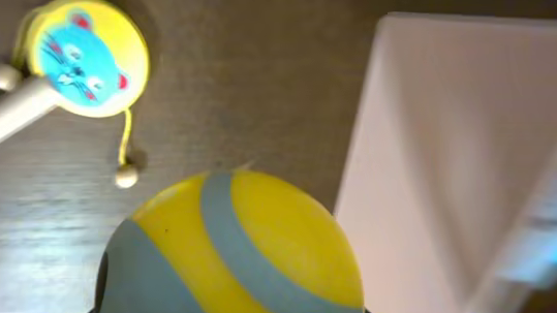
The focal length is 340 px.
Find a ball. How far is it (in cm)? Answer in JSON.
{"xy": [231, 277], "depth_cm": 5.8}
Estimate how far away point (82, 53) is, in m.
0.144
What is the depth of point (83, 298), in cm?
22.6
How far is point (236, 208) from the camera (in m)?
0.064
